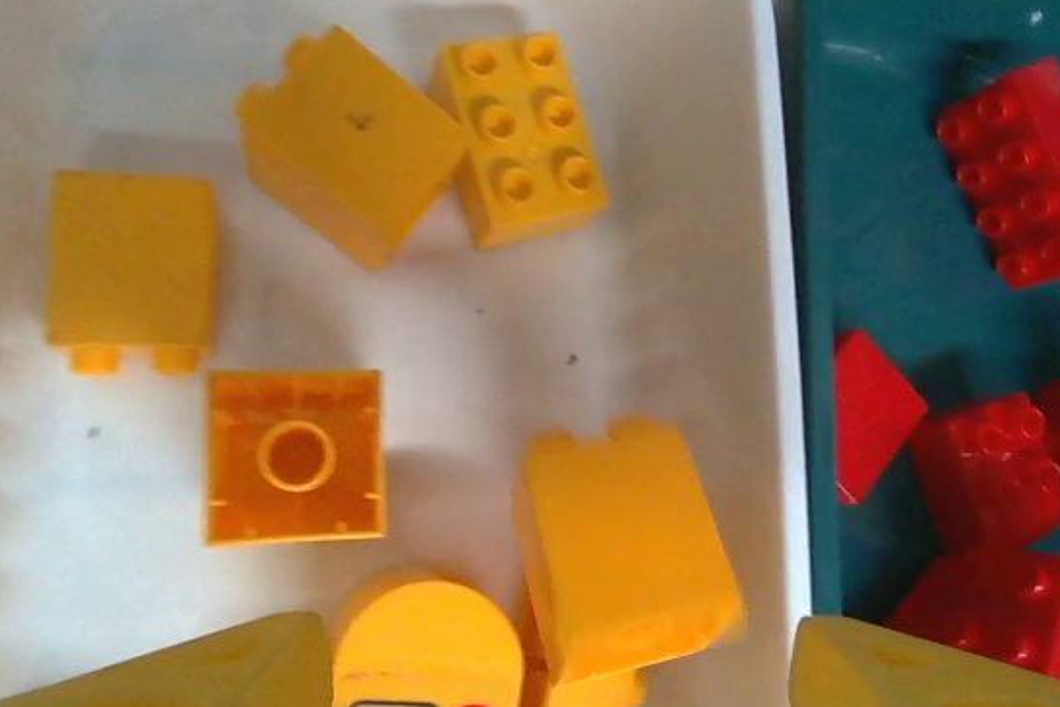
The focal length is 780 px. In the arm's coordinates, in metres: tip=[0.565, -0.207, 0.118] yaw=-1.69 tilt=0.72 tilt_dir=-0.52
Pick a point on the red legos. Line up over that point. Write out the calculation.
Red legos: pixel (1021, 172)
Where the gripper would land: (449, 601)
Gap right in the picture ≈ 0.175 m
Gap up in the picture ≈ 0.121 m
Picture right, in the arm's axes = (cos(yaw), sin(yaw)) = (cos(-1.69), sin(-1.69)) = (-0.119, -0.993)
Picture up, in the arm's axes = (-sin(yaw), cos(yaw)) = (0.993, -0.119)
Move = gap right × picture right + gap up × picture up = 0.175 × (-0.119, -0.993) + 0.121 × (0.993, -0.119) = (0.099, -0.188) m
New position = tip + move = (0.565, -0.207) + (0.099, -0.188) = (0.664, -0.395) m
Distance to move = √(0.099² + (-0.188)²) = 0.212 m
Already lined up (within 0.02 m)? 0.212 ≥ 0.02, so no
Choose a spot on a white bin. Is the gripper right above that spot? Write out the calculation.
White bin: pixel (514, 350)
Where the gripper would land: (449, 601)
Gap right in the picture ≈ 0.021 m
Gap up in the picture ≈ 0.060 m
Picture right, in the arm's axes = (cos(yaw), sin(yaw)) = (cos(-1.69), sin(-1.69)) = (-0.119, -0.993)
Picture up, in the arm's axes = (-sin(yaw), cos(yaw)) = (0.993, -0.119)
Move = gap right × picture right + gap up × picture up = 0.021 × (-0.119, -0.993) + 0.060 × (0.993, -0.119) = (0.057, -0.028) m
New position = tip + move = (0.565, -0.207) + (0.057, -0.028) = (0.622, -0.235) m
Distance to move = √(0.057² + (-0.028)²) = 0.064 m
Lined up (within 0.02 m)? 0.064 ≥ 0.02, so no
